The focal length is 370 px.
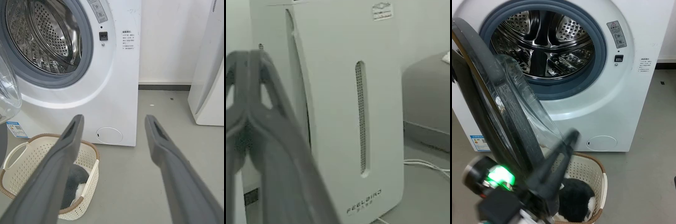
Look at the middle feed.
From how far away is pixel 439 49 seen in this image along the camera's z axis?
5.625 ft

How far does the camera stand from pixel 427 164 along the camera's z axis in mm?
1510

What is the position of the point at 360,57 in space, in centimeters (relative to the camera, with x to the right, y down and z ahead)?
(5.3, -13.7, 95.6)

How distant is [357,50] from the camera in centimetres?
94.6

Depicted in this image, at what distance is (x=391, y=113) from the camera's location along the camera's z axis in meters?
1.106

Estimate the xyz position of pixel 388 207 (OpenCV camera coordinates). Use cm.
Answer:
(14.0, 28.1, 123.1)

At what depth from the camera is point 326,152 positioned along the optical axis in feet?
3.114

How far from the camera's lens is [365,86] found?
1.008 metres

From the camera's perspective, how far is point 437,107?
151.8cm

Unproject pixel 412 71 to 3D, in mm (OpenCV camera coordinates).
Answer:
(289, -166, 1560)

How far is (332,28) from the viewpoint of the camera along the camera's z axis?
0.870m

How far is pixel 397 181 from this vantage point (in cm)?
122.8
